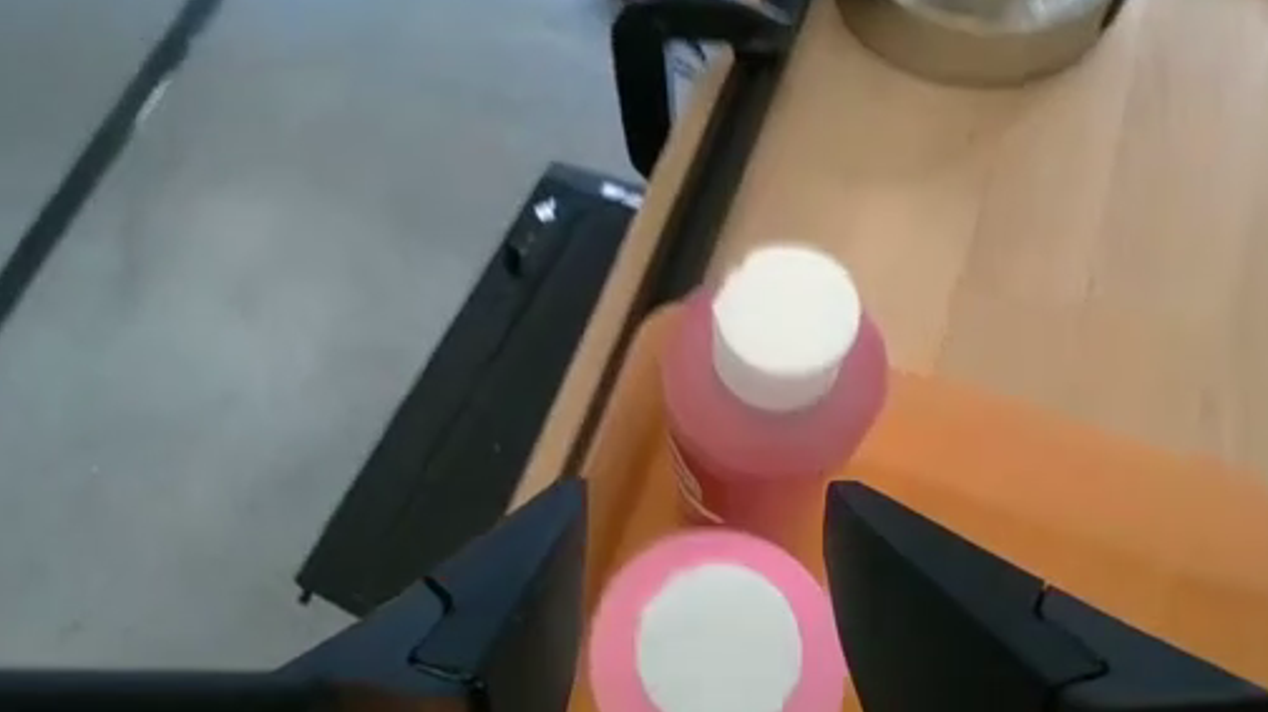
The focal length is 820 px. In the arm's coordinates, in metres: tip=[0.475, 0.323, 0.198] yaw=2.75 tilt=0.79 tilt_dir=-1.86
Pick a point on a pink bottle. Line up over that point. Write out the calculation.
Pink bottle: pixel (715, 657)
Going straight down, the gripper lands at: (708, 563)
Gap right in the picture ≈ 0.000 m
Gap up in the picture ≈ -0.015 m
Picture right, in the arm's axes = (cos(yaw), sin(yaw)) = (cos(2.75), sin(2.75)) = (-0.924, 0.382)
Picture up, in the arm's axes = (-sin(yaw), cos(yaw)) = (-0.382, -0.924)
Move = gap right * picture right + gap up * picture up = 0.000 * (-0.924, 0.382) + (-0.015) * (-0.382, -0.924) = (0.006, 0.014) m
Goal = tip + move = (0.475, 0.323) + (0.006, 0.014) = (0.481, 0.337) m
Length of the move = sqrt(0.006^2 + 0.014^2) = 0.015 m
Already lined up (within 0.02 m)? 0.015 < 0.02, so yes
